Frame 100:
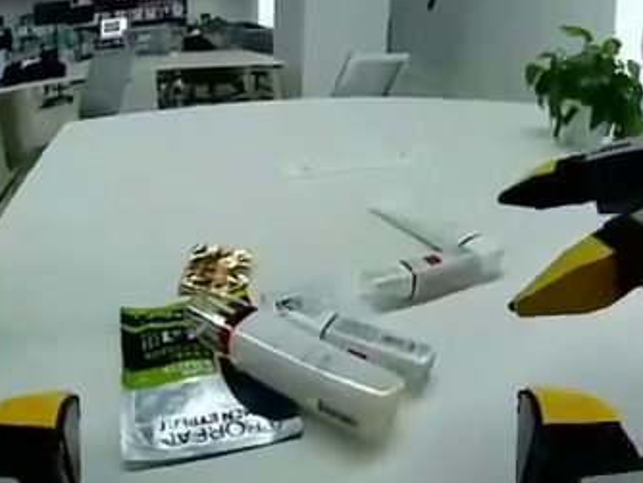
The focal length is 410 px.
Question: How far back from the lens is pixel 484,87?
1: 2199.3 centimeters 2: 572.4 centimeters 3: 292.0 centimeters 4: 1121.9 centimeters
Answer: 3

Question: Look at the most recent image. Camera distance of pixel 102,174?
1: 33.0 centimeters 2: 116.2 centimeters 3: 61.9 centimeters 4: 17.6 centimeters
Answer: 3

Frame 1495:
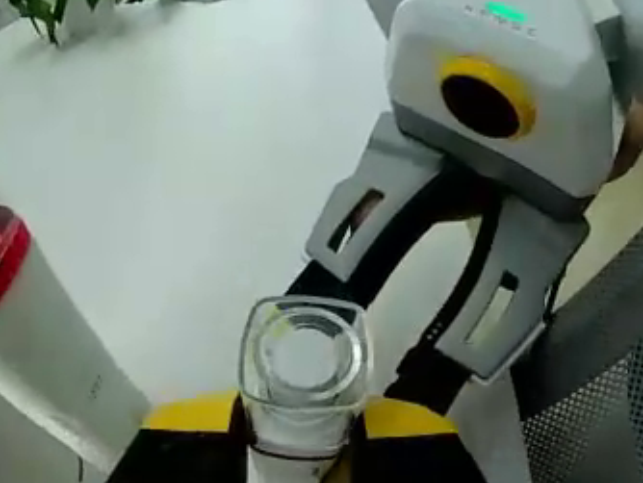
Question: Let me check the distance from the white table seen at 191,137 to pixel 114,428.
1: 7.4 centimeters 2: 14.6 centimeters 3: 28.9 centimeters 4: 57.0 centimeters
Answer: 3

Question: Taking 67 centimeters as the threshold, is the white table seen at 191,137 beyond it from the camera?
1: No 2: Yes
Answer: 1

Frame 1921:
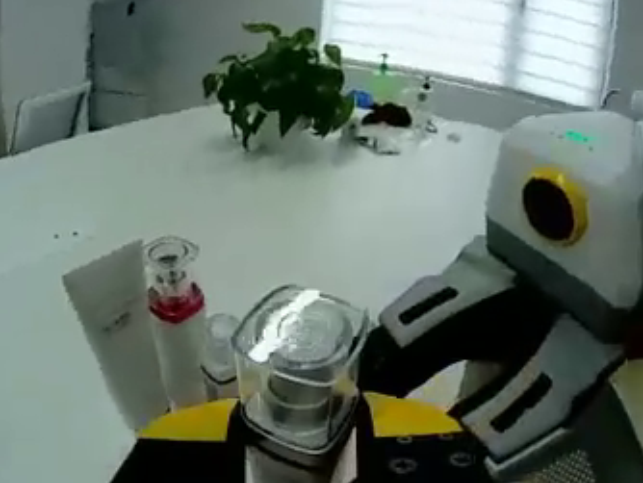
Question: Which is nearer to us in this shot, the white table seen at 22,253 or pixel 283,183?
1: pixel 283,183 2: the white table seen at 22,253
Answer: 2

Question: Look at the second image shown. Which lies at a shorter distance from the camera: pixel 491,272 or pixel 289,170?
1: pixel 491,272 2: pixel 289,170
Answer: 1

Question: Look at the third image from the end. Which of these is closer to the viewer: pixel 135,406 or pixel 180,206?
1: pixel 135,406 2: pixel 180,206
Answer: 1

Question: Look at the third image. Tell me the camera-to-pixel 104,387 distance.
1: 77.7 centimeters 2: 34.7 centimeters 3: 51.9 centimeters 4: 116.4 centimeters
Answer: 2

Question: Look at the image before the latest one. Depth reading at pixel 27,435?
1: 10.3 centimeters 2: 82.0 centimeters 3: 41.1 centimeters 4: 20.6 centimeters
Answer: 1

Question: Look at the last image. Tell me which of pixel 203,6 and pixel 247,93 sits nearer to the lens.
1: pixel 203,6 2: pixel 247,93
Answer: 2

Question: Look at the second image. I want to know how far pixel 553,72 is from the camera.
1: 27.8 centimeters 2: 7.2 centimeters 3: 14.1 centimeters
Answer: 2

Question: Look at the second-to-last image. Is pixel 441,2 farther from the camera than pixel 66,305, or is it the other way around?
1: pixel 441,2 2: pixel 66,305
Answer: 2

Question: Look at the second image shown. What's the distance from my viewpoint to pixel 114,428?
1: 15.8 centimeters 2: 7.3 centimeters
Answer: 1

